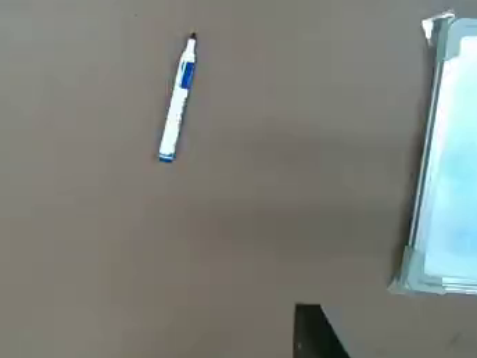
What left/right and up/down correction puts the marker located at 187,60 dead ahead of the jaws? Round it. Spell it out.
Right: two centimetres; up: eight centimetres.

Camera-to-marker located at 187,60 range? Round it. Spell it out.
Fifty-five centimetres.

